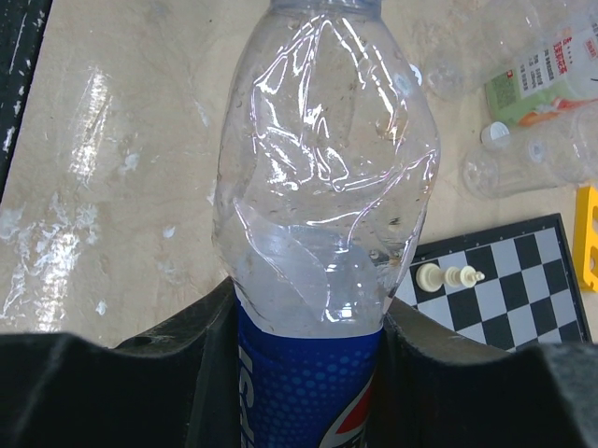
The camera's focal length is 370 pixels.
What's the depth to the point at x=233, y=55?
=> 32.0 centimeters.
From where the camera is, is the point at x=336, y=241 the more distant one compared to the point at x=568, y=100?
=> No.
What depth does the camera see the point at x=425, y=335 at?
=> 7.7 centimeters.
